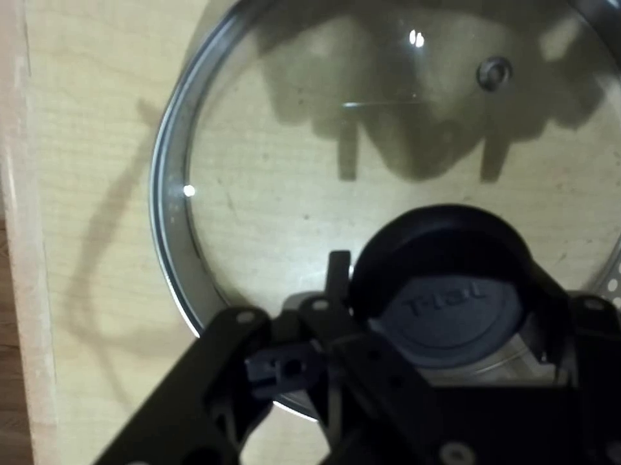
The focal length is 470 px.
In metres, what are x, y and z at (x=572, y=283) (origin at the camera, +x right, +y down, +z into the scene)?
(0.122, 0.024, 0.214)

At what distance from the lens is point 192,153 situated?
0.673 ft

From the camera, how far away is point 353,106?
0.631 feet

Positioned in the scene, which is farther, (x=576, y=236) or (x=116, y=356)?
(x=116, y=356)

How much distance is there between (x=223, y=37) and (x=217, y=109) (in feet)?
0.09

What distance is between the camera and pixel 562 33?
0.18m

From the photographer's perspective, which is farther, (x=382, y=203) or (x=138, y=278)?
(x=138, y=278)

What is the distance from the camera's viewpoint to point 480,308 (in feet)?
0.42

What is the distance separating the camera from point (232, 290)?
22.9 cm

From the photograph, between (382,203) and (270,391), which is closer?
(270,391)

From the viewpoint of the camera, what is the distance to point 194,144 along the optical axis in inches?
8.02

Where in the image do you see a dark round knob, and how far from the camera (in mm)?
(450,316), 129 mm

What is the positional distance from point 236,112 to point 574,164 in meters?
0.14

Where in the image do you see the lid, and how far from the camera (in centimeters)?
[405, 187], 20.3 centimeters

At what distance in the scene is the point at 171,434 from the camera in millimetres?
83

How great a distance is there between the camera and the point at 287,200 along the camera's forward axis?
0.689ft

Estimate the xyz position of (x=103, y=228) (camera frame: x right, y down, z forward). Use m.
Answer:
(-0.093, -0.002, 0.222)

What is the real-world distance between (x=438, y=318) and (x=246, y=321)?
0.05 metres
